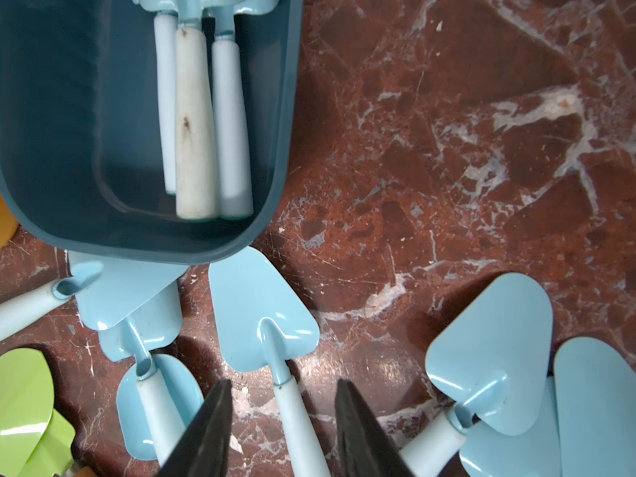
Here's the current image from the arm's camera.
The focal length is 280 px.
Which way should I slide the crop box to centre the shovel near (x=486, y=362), left or right?
Right.
If this photo were flipped vertically, would the pale handle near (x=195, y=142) appear on the right or left side of the gripper?
Left.
If the robot must leave behind whichever item appears nearer the top of the photo, which of the shovel or the pale handle does it take?
The shovel.
From the camera's view, which way should the shovel be slid if it is meant to get closer to the pale handle sideways: left or right?
Left.
